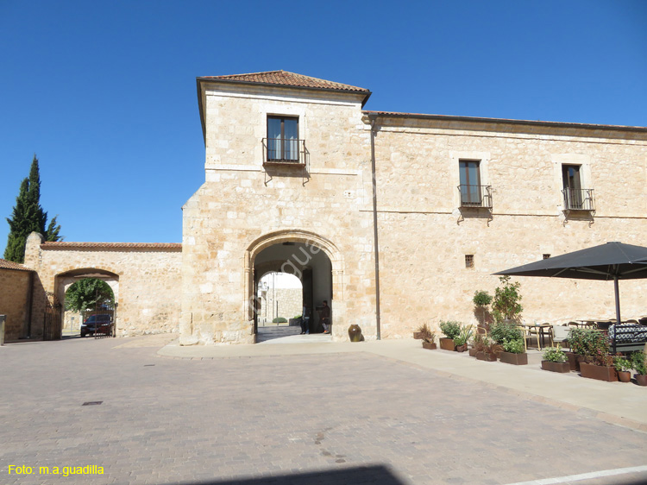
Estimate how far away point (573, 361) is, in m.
7.852
